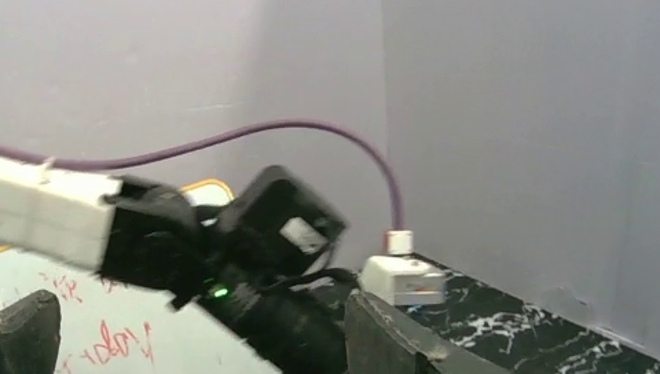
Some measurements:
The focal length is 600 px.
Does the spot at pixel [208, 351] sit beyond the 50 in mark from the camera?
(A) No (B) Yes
(A)
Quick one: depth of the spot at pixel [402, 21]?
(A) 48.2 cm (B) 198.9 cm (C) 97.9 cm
(C)
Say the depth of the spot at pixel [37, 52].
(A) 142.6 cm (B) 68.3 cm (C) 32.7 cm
(B)
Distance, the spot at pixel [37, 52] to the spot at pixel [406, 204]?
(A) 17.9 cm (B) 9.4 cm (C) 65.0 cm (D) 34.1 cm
(C)
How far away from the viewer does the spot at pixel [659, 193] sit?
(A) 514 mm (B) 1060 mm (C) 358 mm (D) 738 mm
(D)
